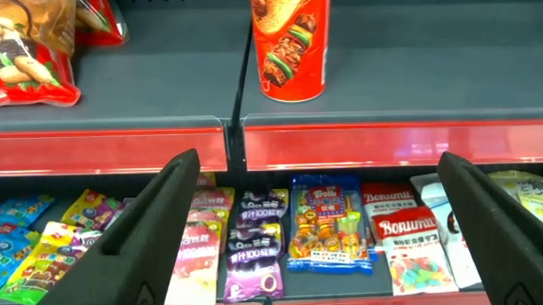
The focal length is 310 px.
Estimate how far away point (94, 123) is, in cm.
27.4
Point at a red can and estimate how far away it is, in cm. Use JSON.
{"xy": [290, 47], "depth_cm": 25.5}
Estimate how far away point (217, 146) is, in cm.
27.5
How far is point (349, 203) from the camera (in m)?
0.679
